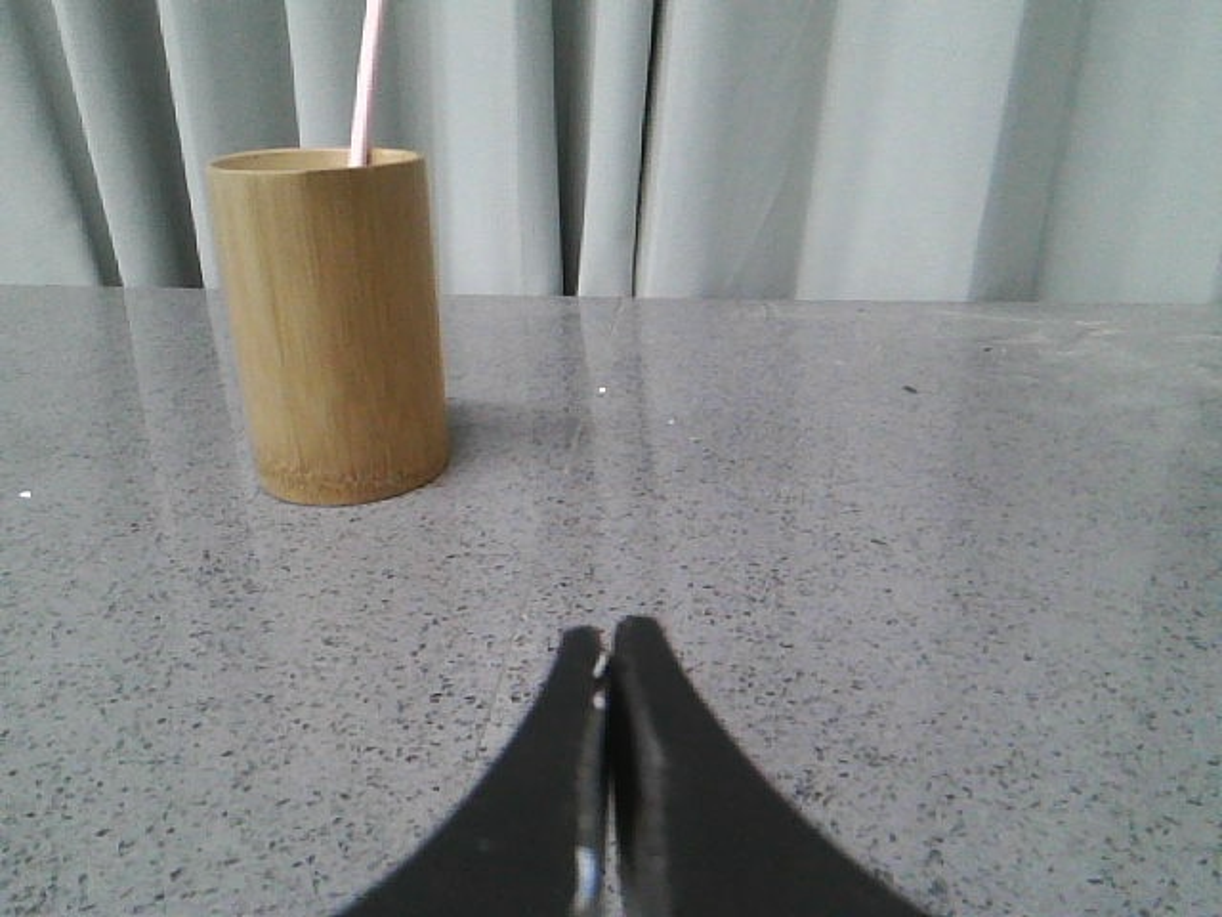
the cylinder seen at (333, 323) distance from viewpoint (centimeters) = 34.0
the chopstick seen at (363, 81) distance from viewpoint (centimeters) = 38.2
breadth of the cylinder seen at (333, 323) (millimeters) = 75
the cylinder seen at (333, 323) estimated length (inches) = 5.8
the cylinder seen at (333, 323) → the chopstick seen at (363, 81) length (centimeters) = 11.1
